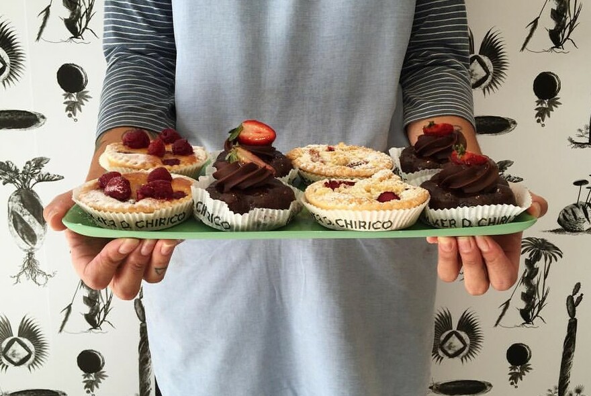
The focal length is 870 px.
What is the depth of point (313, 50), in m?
0.772
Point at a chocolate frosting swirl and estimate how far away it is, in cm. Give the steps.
Position in the image: (469, 177)
Edge pixels: (431, 178), (499, 177)
Size in pixels = sqrt((499 - 431)^2 + (178 - 177)^2) = 68 px
Physical size: about 5.5 cm
Distance = focal length * physical size / size in pixels = 870 * 5.5 / 68 = 70.4 cm
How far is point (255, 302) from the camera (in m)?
0.782
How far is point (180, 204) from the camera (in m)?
0.687
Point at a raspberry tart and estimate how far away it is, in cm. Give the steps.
Position in the image: (366, 203)
Edge pixels: (303, 201), (426, 203)
Size in pixels = sqrt((426 - 303)^2 + (203 - 201)^2) = 123 px
Physical size: about 9.8 cm
Distance = focal length * physical size / size in pixels = 870 * 9.8 / 123 = 69.3 cm
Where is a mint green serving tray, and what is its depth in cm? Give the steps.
Position in the image: (285, 231)
Edge pixels: (63, 221), (526, 228)
Size in pixels = sqrt((526 - 63)^2 + (228 - 221)^2) = 463 px
Physical size: about 34.8 cm
Distance = focal length * physical size / size in pixels = 870 * 34.8 / 463 = 65.4 cm
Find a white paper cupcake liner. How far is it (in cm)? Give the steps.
Position in the image: (365, 217)
Edge pixels: (311, 215), (417, 219)
Size in pixels = sqrt((417 - 311)^2 + (219 - 215)^2) = 106 px
Physical size: about 8.3 cm
Distance = focal length * physical size / size in pixels = 870 * 8.3 / 106 = 68.1 cm
